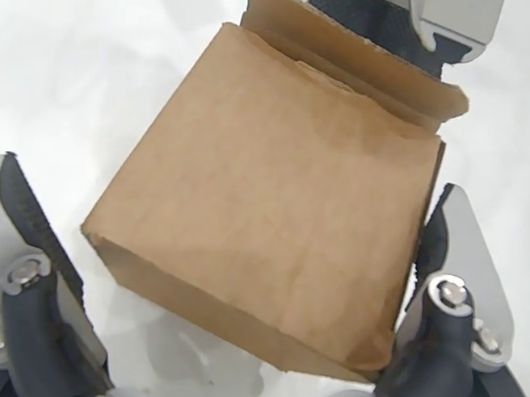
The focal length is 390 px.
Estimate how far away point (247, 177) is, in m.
0.104
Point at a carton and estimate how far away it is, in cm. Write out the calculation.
Position in the image: (277, 223)
Opposite edges: (160, 113), (414, 257)
Size in pixels = sqrt((414 - 160)^2 + (257 - 113)^2) = 292 px
Physical size: about 8.0 cm
Distance from the camera = focal length * physical size / size in pixels = 390 * 8.0 / 292 = 10.7 cm
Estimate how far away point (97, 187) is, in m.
0.174
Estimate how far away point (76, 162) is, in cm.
17.7
